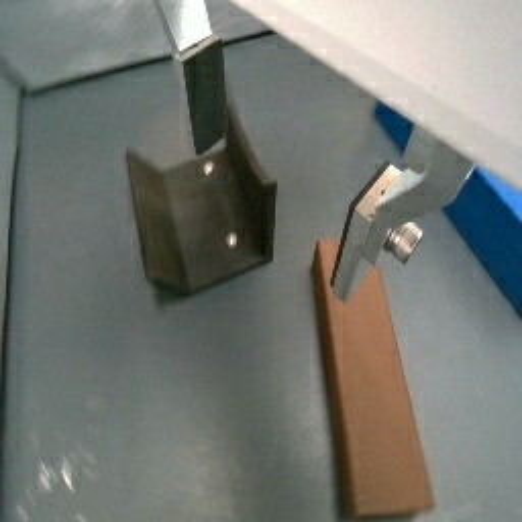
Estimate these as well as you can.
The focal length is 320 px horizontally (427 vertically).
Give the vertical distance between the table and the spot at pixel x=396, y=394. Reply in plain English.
It's 2.8 centimetres up.

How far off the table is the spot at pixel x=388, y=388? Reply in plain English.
It's 2.8 centimetres up.

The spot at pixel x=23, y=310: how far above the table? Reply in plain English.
It's 0.0 centimetres up.

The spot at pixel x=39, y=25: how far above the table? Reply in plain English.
Its height is 4.4 centimetres.

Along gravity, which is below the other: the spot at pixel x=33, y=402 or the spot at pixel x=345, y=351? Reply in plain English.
It's the spot at pixel x=33, y=402.

